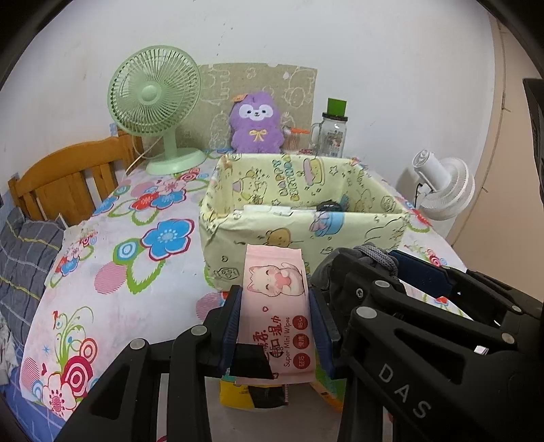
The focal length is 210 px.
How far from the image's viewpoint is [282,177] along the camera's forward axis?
11.21 inches

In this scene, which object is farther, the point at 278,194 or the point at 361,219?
the point at 278,194

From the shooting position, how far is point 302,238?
16.6 centimetres

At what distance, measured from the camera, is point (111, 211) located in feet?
1.060

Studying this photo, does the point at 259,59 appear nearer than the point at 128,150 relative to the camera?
Yes

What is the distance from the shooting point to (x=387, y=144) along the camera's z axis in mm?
666

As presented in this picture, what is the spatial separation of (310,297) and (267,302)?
24 mm

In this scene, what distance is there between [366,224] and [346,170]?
0.155 meters

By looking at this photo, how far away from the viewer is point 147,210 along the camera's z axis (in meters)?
0.329

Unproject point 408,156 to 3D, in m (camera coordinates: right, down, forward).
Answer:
(0.568, -0.343, 0.706)

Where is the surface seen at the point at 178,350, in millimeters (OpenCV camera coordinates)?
(-34, 40, 61)

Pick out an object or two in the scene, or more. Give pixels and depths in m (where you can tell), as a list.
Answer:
- flowered tablecloth (112,272): 0.216 m
- yellow pack (244,396): 0.116 m
- yellow cartoon-print fabric box (265,238): 0.161 m
- wooden chair (68,176)

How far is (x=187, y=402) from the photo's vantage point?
0.040 meters

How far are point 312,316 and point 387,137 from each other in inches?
31.63

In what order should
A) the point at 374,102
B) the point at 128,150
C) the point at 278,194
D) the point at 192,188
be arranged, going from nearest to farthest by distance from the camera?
the point at 278,194 → the point at 192,188 → the point at 128,150 → the point at 374,102

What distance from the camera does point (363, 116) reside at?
1.944 feet

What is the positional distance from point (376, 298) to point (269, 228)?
0.098 meters

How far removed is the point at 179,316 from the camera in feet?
0.611
